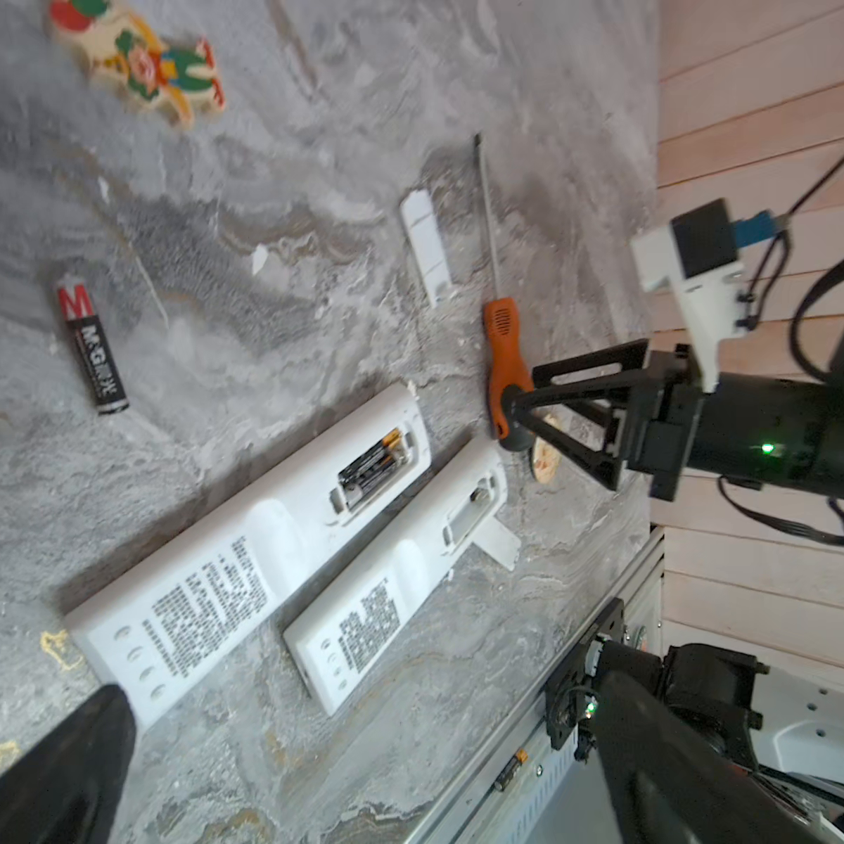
**Question:** Is the long white plastic remote control at x=162, y=622 too wide to fit between gripper fingers that open to 4 inches?
**Answer:** no

**Question:** The orange screwdriver at x=510, y=376 is the goal; which way does the long white plastic remote control at x=162, y=622 move relative to the camera: farther or closer?
**Answer:** farther

**Question:** Horizontally in the photo, is the path from the long white plastic remote control at x=162, y=622 to the orange screwdriver at x=510, y=376 to the right or to the left?
**Answer:** right

**Question:** Compared with the orange screwdriver at x=510, y=376, is the long white plastic remote control at x=162, y=622 down or up in the picture?
**Answer:** down

